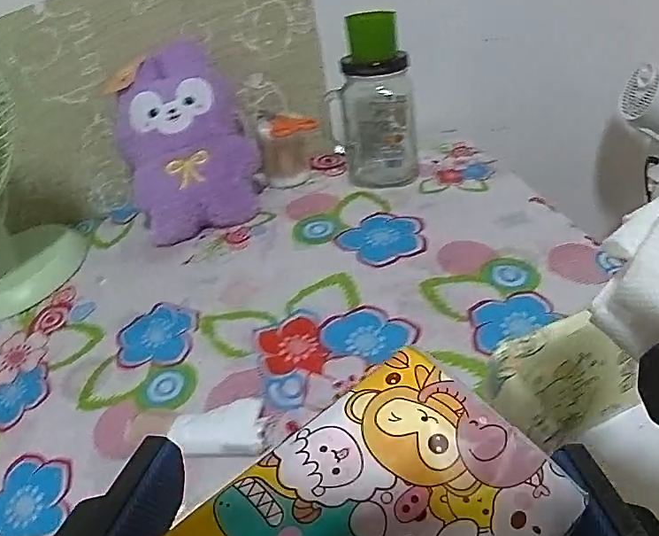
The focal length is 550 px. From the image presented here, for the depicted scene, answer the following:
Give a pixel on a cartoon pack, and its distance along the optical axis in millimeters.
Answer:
(356, 529), 87 millimeters

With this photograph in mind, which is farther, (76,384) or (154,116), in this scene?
(154,116)

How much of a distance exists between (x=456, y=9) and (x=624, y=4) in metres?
0.300

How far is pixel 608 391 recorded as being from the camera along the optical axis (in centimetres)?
26.1

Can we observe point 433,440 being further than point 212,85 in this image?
No

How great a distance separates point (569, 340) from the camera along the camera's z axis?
234mm

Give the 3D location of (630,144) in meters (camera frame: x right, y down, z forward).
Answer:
(0.515, -0.220, 0.824)

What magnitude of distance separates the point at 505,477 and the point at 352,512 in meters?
0.029

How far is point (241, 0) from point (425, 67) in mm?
256

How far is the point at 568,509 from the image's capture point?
0.086 metres

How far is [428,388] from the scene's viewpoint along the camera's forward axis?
10.5 centimetres

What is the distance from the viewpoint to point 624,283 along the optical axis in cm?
10.0

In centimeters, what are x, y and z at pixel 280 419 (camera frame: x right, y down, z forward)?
(-3.2, 9.7, 34.2)

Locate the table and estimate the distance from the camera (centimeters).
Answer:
[213,336], 42.4 centimeters

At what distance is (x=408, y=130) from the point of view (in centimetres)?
56.9

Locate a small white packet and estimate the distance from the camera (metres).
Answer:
(223,429), 0.319 metres

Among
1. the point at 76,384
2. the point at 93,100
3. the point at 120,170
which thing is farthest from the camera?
the point at 120,170

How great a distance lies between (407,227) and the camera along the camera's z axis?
1.705 feet

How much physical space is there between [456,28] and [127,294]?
0.525 m

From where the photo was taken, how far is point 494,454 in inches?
3.72
